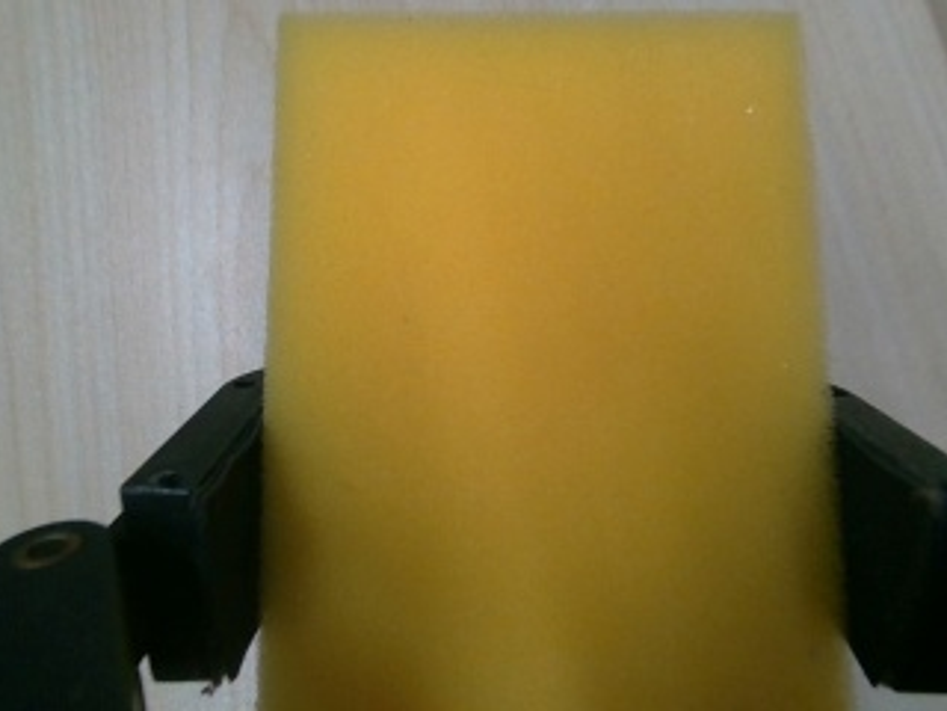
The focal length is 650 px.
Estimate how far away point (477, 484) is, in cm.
6.7
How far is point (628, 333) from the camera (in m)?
0.067
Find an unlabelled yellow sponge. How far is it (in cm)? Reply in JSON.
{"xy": [546, 356], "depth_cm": 6.7}
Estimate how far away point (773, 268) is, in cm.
6.8
